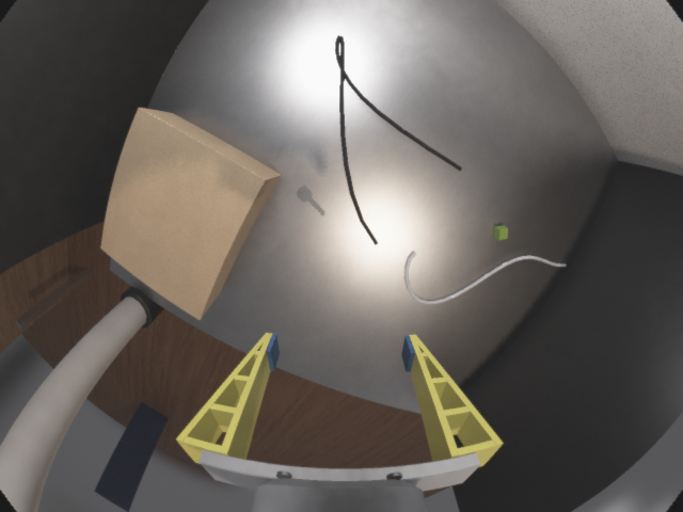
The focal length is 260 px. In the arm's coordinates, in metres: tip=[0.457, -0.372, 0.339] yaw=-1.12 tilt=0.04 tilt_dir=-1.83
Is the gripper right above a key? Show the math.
Key: pixel (307, 197)
Going straight down, the gripper lands at: (336, 226)
Offset right in the image ≈ -0.041 m
Offset up in the image ≈ 0.044 m
Image right, in the arm's axes = (cos(yaw), sin(yaw)) = (cos(-1.12), sin(-1.12)) = (0.436, -0.900)
Image up, in the arm's axes = (-sin(yaw), cos(yaw)) = (0.900, 0.436)
Move = offset right · image right + offset up · image up = -0.041 · (0.436, -0.900) + 0.044 · (0.900, 0.436) = (0.022, 0.056) m
Target = tip + move = (0.457, -0.372) + (0.022, 0.056) = (0.479, -0.316) m
Distance to move = √(0.022² + 0.056²) = 0.060 m
Lined up (within 0.02 m)? 0.060 ≥ 0.02, so no
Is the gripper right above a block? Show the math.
Block: pixel (501, 233)
Going straight down, the gripper lands at: (336, 226)
Offset right in the image ≈ 0.269 m
Offset up in the image ≈ 0.001 m
Image right, in the arm's axes = (cos(yaw), sin(yaw)) = (cos(-1.12), sin(-1.12)) = (0.436, -0.900)
Image up, in the arm's axes = (-sin(yaw), cos(yaw)) = (0.900, 0.436)
Move = offset right · image right + offset up · image up = 0.269 · (0.436, -0.900) + 0.001 · (0.900, 0.436) = (0.118, -0.242) m
Target = tip + move = (0.457, -0.372) + (0.118, -0.242) = (0.575, -0.614) m
Distance to move = √(0.118² + (-0.242)²) = 0.269 m
Lined up (within 0.02 m)? 0.269 ≥ 0.02, so no
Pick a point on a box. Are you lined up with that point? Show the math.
Box: pixel (181, 208)
Going straight down, the gripper lands at: (336, 226)
Offset right in the image ≈ -0.193 m
Offset up in the image ≈ 0.052 m
Image right, in the arm's axes = (cos(yaw), sin(yaw)) = (cos(-1.12), sin(-1.12)) = (0.436, -0.900)
Image up, in the arm's axes = (-sin(yaw), cos(yaw)) = (0.900, 0.436)
Move = offset right · image right + offset up · image up = -0.193 · (0.436, -0.900) + 0.052 · (0.900, 0.436) = (-0.037, 0.196) m
Target = tip + move = (0.457, -0.372) + (-0.037, 0.196) = (0.420, -0.176) m
Distance to move = √((-0.037)² + 0.196²) = 0.199 m
Lined up (within 0.02 m)? 0.199 ≥ 0.02, so no
